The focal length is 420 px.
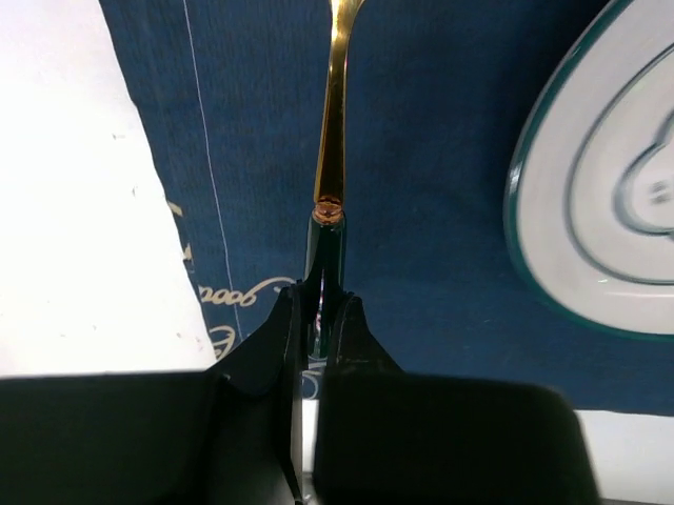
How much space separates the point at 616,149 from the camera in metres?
0.149

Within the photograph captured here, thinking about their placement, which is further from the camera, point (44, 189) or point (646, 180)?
point (44, 189)

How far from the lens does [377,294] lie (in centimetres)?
20.7

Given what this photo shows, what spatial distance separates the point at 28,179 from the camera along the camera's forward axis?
0.181 m

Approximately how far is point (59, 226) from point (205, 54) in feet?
0.388

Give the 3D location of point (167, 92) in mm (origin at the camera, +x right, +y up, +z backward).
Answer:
(-62, 60, -150)

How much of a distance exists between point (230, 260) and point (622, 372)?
0.224 m

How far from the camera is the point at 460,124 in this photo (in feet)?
0.493

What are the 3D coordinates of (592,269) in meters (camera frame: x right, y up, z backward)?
(0.113, -0.006, -0.182)

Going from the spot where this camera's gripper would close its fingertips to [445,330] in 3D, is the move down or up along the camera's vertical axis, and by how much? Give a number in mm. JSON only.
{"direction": "down", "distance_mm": 23}

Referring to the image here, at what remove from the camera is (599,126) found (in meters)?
0.143

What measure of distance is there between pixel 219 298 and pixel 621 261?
0.190 meters

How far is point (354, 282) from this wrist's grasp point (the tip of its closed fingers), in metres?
0.056

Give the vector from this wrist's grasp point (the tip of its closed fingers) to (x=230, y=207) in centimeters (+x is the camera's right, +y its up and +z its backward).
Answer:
(-4.0, 3.8, -3.0)

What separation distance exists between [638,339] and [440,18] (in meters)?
0.191

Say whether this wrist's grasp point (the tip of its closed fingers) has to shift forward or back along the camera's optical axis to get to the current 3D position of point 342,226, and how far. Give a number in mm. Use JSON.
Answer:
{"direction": "back", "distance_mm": 19}

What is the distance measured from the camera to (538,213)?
164 mm

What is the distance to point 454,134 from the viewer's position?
0.501 feet

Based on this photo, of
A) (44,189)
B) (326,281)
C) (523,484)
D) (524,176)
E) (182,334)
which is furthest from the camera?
(182,334)

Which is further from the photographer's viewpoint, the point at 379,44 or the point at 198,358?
the point at 198,358

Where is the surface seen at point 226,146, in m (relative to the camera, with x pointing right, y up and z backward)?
(-0.043, 0.043, -0.162)

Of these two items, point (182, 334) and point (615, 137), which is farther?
point (182, 334)

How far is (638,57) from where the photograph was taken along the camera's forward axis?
5.04 inches

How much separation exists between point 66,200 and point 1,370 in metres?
0.181

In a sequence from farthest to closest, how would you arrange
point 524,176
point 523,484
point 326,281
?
point 524,176 → point 326,281 → point 523,484

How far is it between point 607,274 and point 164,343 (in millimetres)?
239

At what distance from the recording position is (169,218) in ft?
0.617
